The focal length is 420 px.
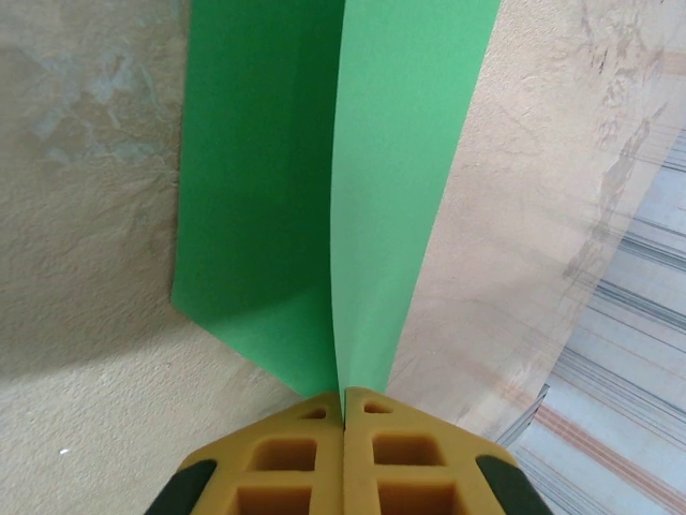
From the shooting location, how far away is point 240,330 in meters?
0.10

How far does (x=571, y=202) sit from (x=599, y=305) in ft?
1.25

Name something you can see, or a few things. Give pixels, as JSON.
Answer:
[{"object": "sheet", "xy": [397, 161]}]

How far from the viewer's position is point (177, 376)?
0.10 m

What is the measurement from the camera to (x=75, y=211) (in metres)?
0.07

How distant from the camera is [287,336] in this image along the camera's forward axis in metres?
0.09

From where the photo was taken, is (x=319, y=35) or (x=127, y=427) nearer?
(x=319, y=35)

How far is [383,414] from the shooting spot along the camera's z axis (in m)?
0.08

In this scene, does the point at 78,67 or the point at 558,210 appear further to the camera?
the point at 558,210

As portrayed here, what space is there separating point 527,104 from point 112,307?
0.17m

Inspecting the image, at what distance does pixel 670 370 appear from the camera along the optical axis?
543 mm

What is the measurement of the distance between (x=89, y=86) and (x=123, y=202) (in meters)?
0.02

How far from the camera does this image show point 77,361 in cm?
8.4

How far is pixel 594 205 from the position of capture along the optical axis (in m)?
0.34

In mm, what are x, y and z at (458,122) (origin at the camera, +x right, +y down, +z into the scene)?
(40, -44, 140)

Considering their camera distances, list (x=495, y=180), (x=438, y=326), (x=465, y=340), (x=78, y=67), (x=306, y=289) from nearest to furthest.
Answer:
(x=78, y=67) → (x=306, y=289) → (x=495, y=180) → (x=438, y=326) → (x=465, y=340)

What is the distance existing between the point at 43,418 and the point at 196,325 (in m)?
0.04

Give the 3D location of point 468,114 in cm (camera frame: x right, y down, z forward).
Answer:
(4.6, -4.9, 14.6)
